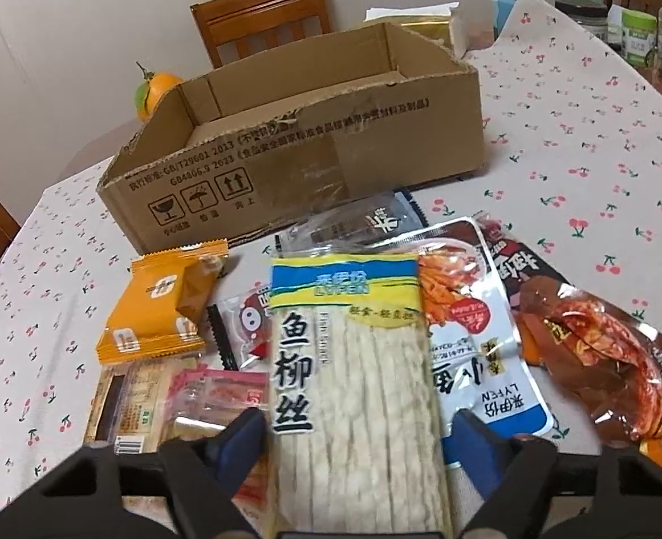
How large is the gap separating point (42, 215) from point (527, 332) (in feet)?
1.894

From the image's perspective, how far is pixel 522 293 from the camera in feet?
0.567

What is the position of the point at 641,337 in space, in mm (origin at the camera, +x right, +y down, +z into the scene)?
(123, 24, 135)

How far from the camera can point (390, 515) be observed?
0.118 m

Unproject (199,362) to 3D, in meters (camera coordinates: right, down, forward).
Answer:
(-0.072, 0.049, 0.218)

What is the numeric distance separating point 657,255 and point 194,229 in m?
0.289

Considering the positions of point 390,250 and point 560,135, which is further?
point 560,135

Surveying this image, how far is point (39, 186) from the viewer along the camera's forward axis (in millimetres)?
1352

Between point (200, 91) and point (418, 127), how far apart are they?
0.297 meters

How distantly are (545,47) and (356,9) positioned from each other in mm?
903

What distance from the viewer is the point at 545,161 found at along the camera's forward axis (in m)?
0.276

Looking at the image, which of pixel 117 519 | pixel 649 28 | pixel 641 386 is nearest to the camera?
pixel 117 519

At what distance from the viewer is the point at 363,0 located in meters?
1.119

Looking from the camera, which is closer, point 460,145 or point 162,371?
point 162,371

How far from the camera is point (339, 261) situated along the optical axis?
0.193 m

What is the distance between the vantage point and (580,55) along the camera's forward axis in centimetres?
38.4

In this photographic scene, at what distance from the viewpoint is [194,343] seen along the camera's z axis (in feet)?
0.686

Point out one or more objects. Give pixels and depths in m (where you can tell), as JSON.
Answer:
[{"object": "wooden chair", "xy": [261, 17], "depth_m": 1.063}, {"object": "grey-black pouch", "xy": [358, 221], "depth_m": 0.241}, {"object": "white-and-blue pouch", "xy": [484, 342], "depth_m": 0.168}, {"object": "orange fruit", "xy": [154, 92]}, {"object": "small red-and-white sachet", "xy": [244, 325], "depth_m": 0.222}, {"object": "clear-wrapped tan bar", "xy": [132, 407]}]
